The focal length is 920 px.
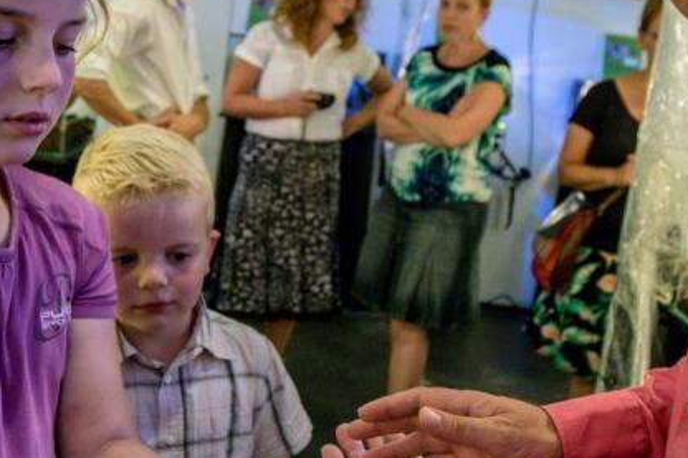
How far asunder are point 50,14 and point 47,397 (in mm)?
469

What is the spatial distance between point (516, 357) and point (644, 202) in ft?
10.5

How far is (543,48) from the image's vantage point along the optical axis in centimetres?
691

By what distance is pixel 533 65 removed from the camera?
6904mm

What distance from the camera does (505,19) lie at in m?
6.89

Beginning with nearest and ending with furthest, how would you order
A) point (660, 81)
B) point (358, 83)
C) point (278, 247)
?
point (660, 81) → point (278, 247) → point (358, 83)

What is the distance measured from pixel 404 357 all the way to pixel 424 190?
0.74 meters

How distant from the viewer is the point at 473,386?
5.12 meters

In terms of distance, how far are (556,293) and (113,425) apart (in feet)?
8.58

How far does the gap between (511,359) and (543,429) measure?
4553mm

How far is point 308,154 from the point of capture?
4.23 metres

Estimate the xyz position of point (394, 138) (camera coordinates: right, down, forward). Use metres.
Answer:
(0.21, -0.38, 3.87)

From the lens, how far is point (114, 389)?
49.7 inches

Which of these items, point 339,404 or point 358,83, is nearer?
point 339,404

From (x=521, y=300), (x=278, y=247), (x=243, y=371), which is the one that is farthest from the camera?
(x=521, y=300)

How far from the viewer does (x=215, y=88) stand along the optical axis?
6813mm

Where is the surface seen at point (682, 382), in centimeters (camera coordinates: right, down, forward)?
(39, 18, 106)

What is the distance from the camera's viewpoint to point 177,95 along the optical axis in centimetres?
410

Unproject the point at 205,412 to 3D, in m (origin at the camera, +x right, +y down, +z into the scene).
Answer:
(-0.24, 0.32, 1.61)

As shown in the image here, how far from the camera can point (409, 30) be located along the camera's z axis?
645 centimetres

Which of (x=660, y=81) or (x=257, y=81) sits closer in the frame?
(x=660, y=81)

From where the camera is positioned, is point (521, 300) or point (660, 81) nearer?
point (660, 81)

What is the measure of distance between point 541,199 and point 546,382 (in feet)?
6.65
